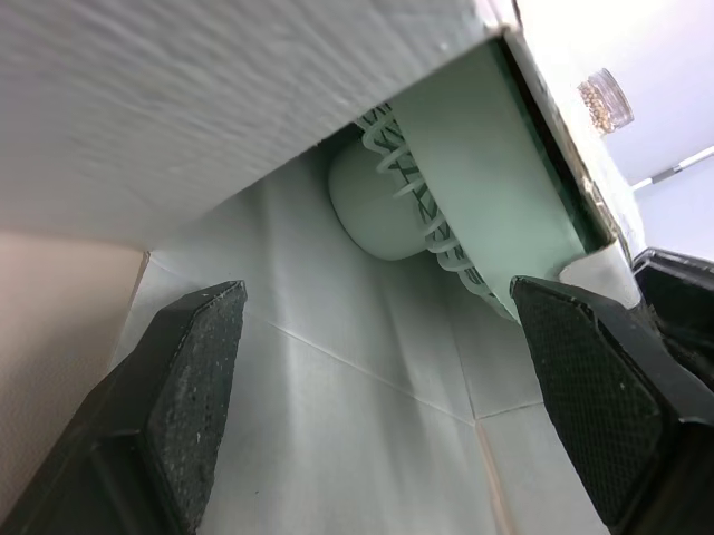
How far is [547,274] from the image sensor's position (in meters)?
0.106

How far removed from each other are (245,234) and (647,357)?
0.344 ft

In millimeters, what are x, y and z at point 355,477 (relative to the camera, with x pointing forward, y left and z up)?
(123, 1, -59)

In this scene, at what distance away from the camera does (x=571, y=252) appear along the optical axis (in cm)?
10.0

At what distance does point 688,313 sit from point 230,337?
0.107 meters

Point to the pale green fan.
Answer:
[385, 213]

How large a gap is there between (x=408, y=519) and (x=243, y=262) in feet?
0.307

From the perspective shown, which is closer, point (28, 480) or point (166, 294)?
point (28, 480)

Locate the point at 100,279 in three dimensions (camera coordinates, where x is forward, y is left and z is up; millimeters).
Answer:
(82, 49, -2)

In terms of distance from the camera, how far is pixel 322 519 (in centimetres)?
10.5

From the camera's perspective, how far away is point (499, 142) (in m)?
0.091

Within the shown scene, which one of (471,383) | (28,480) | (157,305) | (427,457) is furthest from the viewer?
(471,383)

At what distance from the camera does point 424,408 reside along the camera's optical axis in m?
0.178

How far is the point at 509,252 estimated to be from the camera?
0.351 ft

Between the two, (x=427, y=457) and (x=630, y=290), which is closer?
(x=630, y=290)

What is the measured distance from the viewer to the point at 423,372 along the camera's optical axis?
0.630ft

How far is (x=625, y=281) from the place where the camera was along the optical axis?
10.1 centimetres

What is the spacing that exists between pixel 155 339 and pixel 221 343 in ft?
0.055
